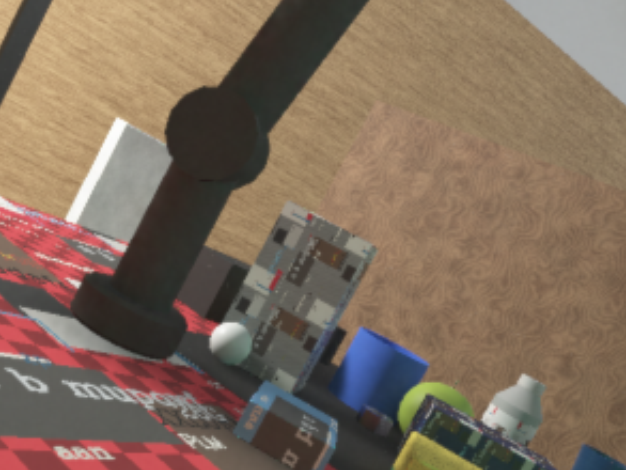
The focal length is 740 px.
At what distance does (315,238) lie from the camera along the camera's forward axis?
720 millimetres

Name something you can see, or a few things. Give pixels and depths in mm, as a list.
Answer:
- box [289,430]: 505 mm

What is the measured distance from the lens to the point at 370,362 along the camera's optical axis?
827 millimetres

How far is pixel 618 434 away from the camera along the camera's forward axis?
3.899 feet

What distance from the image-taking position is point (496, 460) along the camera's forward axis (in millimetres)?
676

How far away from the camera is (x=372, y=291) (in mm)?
1447

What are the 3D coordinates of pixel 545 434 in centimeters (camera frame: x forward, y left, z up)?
(123.6, -37.5, -32.6)

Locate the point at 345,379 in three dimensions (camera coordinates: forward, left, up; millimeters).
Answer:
(839, -35, -163)

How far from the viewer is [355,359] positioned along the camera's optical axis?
83.9cm

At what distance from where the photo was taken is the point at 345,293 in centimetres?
71.6

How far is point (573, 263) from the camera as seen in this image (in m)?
1.288
